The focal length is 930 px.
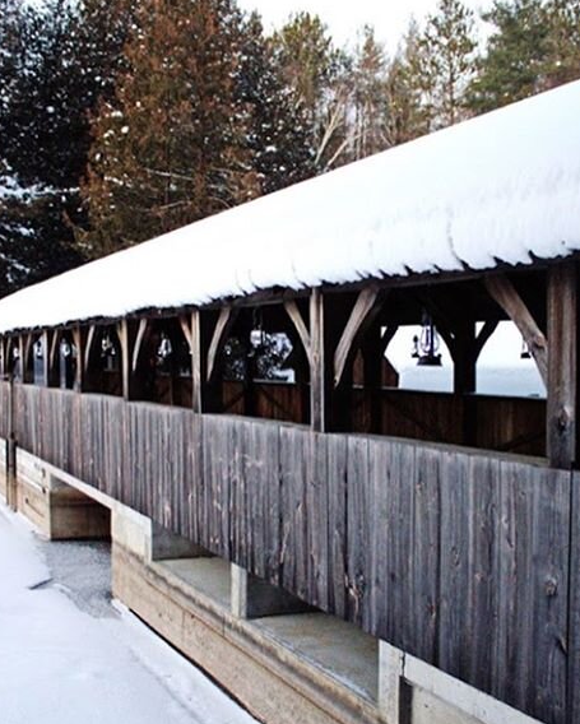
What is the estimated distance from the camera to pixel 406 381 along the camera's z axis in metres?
14.9

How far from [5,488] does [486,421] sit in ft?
36.4

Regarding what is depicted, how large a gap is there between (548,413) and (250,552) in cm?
329

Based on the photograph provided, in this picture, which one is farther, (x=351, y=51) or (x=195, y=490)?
(x=351, y=51)

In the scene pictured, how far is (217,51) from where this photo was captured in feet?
77.3

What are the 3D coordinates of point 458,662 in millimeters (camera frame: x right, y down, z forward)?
(773, 1379, 4203)

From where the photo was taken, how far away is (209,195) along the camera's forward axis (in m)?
22.8

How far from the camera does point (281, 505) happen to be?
5957mm

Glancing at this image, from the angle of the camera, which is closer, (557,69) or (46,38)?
(557,69)

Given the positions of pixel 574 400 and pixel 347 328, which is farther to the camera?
pixel 347 328

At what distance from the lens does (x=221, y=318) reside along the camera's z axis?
6.66m

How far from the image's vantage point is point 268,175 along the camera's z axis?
26692mm

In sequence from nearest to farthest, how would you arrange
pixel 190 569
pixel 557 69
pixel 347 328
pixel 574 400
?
1. pixel 574 400
2. pixel 347 328
3. pixel 190 569
4. pixel 557 69

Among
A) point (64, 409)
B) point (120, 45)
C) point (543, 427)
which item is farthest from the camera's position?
point (120, 45)

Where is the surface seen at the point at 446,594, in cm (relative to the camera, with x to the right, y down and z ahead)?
(73, 108, 426)

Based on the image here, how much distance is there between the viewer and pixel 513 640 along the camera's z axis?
382cm

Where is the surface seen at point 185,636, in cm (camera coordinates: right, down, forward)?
(-93, 243, 815)

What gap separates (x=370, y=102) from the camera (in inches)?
1279

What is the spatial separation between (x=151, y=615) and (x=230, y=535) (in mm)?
2602

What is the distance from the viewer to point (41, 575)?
10846 millimetres

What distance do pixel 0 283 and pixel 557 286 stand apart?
90.9 feet

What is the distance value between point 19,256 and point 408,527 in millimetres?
26575

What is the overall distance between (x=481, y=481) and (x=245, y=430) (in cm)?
274
